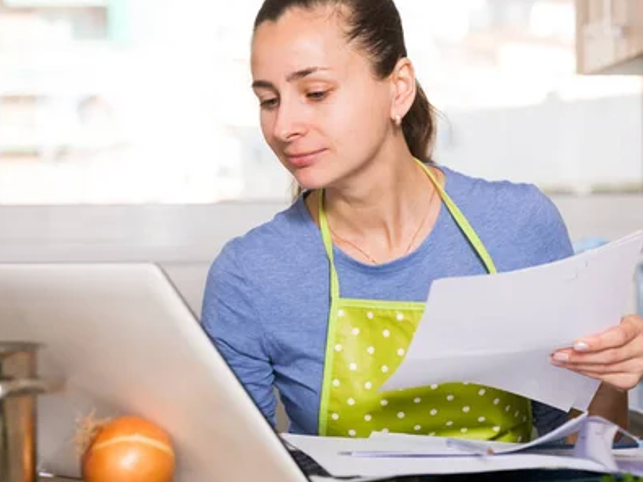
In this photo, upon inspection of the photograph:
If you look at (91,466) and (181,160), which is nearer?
(91,466)

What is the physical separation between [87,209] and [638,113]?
1505 millimetres

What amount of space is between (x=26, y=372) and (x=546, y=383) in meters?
0.51

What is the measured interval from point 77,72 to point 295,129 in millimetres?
1880

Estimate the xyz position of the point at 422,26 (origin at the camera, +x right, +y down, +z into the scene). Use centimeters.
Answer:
(27, -57, 330)

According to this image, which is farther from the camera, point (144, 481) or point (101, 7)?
point (101, 7)

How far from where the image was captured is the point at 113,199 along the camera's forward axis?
325 centimetres

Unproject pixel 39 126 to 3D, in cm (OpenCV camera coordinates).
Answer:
(-73, -30, 324)

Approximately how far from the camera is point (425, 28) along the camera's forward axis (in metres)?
3.30

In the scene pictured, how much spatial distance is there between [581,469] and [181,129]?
236 cm

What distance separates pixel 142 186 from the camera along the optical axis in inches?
128

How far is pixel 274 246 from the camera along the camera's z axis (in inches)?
63.7

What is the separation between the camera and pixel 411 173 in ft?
5.51

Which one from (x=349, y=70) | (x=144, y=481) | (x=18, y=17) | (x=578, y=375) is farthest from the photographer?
(x=18, y=17)

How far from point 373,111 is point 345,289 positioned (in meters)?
0.23

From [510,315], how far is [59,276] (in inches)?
14.4

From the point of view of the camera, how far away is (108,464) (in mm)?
951

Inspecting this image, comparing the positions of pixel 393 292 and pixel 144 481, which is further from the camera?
pixel 393 292

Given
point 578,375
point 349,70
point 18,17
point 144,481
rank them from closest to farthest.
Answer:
point 144,481, point 578,375, point 349,70, point 18,17

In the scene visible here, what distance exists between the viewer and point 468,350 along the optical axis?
104 cm

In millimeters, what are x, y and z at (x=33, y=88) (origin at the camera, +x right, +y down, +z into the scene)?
(-746, -395, 3242)

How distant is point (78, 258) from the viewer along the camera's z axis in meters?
3.20

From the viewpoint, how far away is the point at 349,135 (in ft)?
5.01
